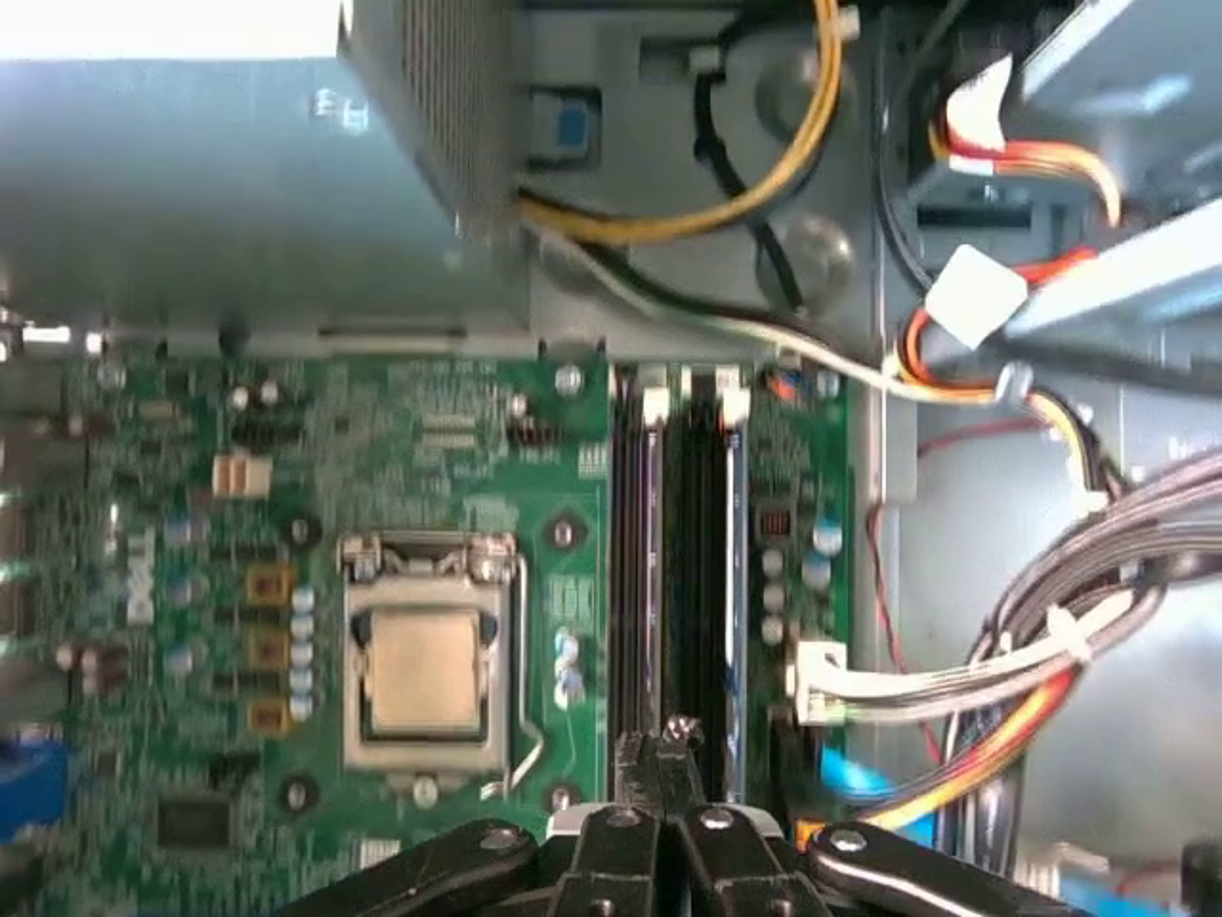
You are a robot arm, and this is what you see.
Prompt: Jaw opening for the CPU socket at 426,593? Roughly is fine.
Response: 46 mm

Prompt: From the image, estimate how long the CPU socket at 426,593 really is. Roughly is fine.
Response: 67 mm

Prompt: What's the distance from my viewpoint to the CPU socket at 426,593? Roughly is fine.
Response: 211 mm

